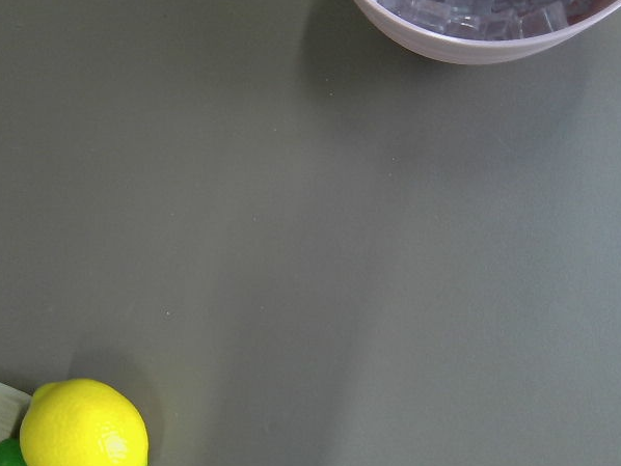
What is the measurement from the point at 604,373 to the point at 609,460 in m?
0.057

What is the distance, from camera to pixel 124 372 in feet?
1.196

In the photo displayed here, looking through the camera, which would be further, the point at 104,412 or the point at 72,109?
the point at 72,109

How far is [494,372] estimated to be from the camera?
1.082ft

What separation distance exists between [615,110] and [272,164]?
0.807ft

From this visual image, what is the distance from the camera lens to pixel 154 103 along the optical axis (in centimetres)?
37.5

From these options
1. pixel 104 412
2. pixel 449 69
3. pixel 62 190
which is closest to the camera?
pixel 104 412

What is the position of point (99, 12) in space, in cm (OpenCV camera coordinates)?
(-17.0, -17.7, 38.7)

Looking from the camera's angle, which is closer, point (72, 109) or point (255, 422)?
point (255, 422)

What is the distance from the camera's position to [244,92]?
0.366m

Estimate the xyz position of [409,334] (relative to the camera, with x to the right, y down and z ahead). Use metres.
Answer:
(0.070, 0.072, 0.339)

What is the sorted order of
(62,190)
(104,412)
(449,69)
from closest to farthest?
(104,412) < (449,69) < (62,190)

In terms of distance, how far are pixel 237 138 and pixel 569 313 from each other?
0.268 meters

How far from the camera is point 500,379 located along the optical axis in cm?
32.9

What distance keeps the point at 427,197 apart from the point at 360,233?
0.177 ft

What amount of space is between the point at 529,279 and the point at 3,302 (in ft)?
1.302

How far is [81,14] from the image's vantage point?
0.389 metres

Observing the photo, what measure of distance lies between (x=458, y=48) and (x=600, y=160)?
5.88 inches

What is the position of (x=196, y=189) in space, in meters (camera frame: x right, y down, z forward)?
(-0.086, -0.033, 0.366)

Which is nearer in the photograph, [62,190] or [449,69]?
[449,69]

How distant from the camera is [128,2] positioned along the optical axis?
0.384 meters

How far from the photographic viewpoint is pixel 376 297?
0.344 meters

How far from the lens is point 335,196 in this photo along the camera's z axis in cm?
35.2
